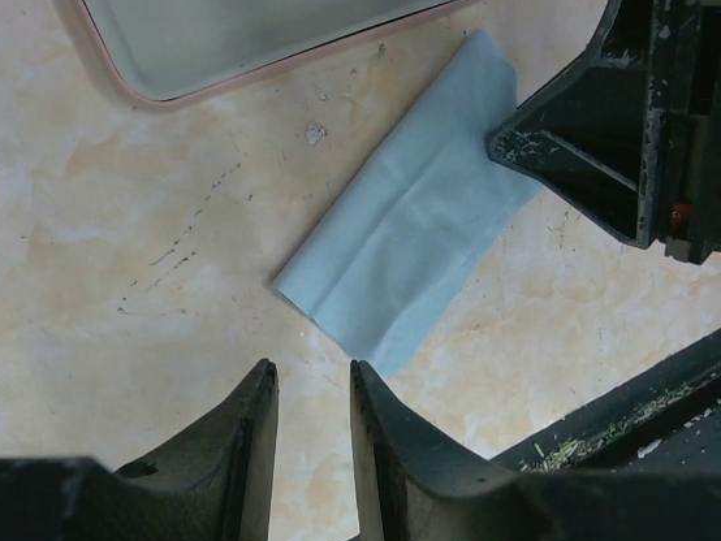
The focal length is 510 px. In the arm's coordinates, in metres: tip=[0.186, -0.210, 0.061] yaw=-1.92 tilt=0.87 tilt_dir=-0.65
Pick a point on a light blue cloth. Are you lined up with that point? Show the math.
Light blue cloth: at (427, 207)
Going straight down, the gripper lands at: (272, 352)
Offset right in the image ≈ 0.068 m
Offset up in the image ≈ 0.059 m
Image right, in the arm's axes = (cos(yaw), sin(yaw)) = (cos(-1.92), sin(-1.92)) = (-0.342, -0.940)
Image up, in the arm's axes = (-sin(yaw), cos(yaw)) = (0.940, -0.342)
Move = offset right × image right + offset up × image up = 0.068 × (-0.342, -0.940) + 0.059 × (0.940, -0.342) = (0.032, -0.084) m
Goal = tip + move = (0.186, -0.210) + (0.032, -0.084) = (0.218, -0.294) m
Length of the move = √(0.032² + (-0.084)²) = 0.090 m
Lined up (within 0.02 m)? 0.090 ≥ 0.02, so no
